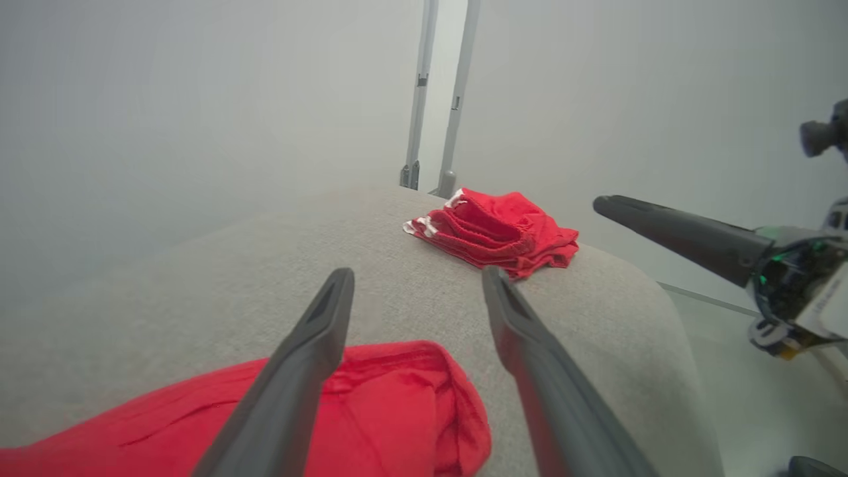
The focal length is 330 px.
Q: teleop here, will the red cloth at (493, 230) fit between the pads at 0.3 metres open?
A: Yes
